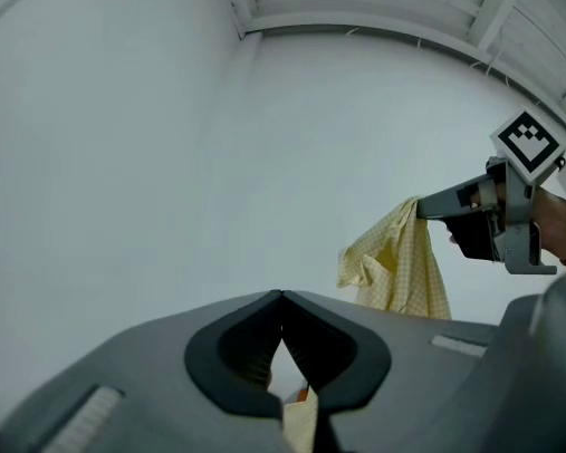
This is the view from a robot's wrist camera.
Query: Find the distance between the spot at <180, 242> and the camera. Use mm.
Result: The range from the camera to the spot at <180, 242> is 710 mm.
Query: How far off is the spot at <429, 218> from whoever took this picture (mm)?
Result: In this image, the depth of the spot at <429, 218> is roughly 168 mm.
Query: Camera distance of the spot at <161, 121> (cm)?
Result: From where the picture was taken, the spot at <161, 121> is about 49.5 cm away.
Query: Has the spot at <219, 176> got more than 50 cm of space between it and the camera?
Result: Yes
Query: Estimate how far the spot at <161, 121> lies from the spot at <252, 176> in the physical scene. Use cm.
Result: The distance of the spot at <252, 176> from the spot at <161, 121> is about 45.2 cm.
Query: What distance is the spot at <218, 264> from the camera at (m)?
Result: The spot at <218, 264> sits 0.715 m from the camera.
